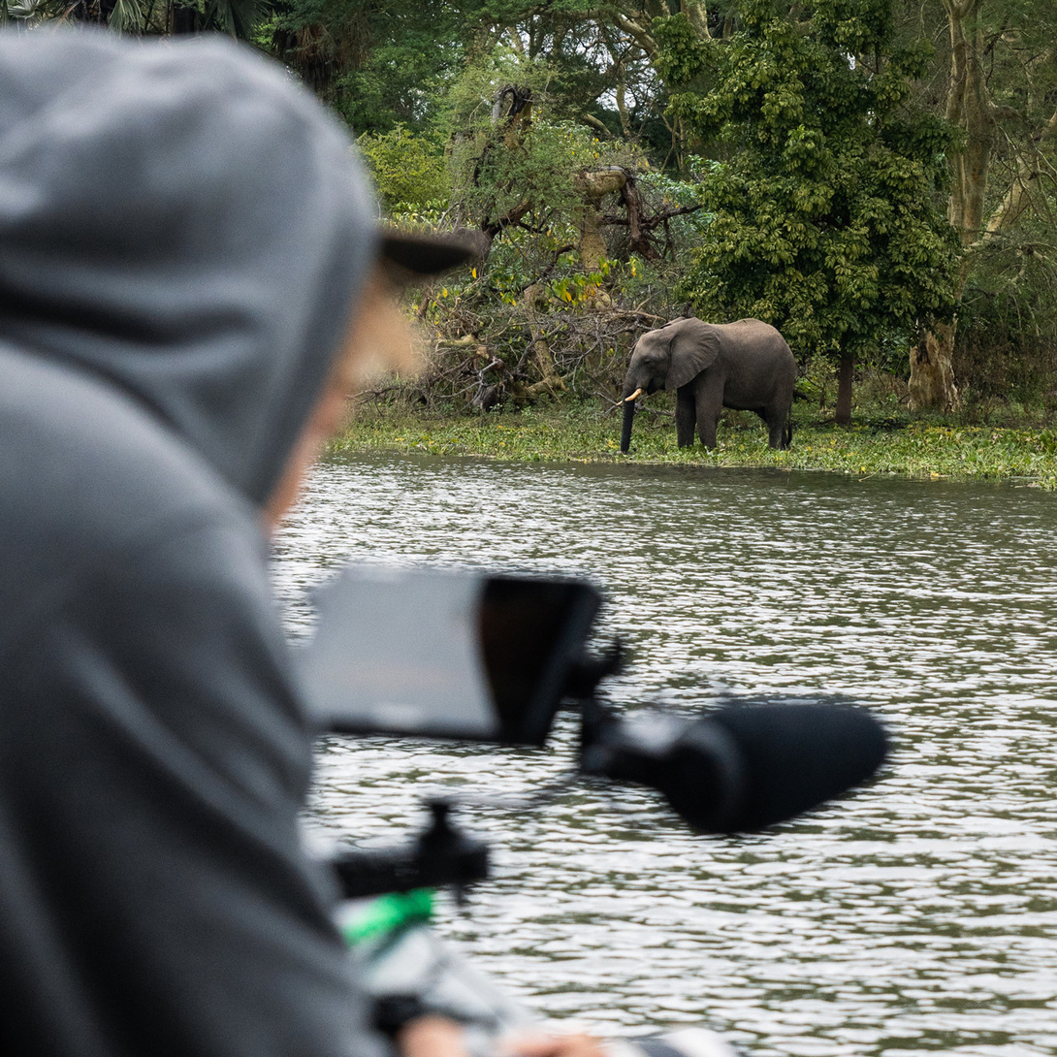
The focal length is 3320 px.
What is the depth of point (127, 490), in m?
1.474
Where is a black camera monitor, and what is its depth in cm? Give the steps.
Pixel: (444, 653)
Edge pixels: (301, 660), (583, 643)
Span in pixels = sqrt((583 - 301)**2 + (660 - 643)**2) = 283 px
Real span ~ 17.1 cm
Depth = focal length * real span / span in pixels = 3320 * 17.1 / 283 = 200.6 cm
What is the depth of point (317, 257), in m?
1.582
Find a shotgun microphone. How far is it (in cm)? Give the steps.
Pixel: (740, 759)
Edge pixels: (581, 759), (885, 753)
Span in pixels = sqrt((885 - 581)**2 + (759 - 753)**2) = 304 px
Real span ~ 17.9 cm
Depth = focal length * real span / span in pixels = 3320 * 17.9 / 304 = 195.5 cm
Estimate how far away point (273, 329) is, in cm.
155.2
